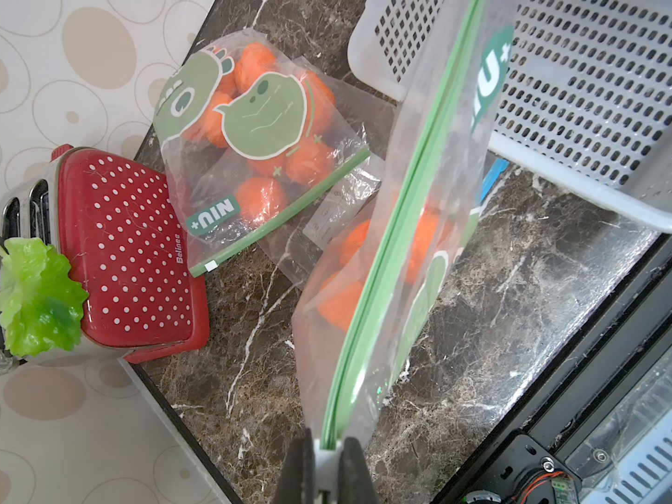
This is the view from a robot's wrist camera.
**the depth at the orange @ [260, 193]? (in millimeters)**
Around 388 mm

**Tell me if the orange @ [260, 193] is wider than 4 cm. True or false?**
True

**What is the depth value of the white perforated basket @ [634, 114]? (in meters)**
Around 0.318 m

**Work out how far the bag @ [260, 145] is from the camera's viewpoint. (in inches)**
Around 15.1 in

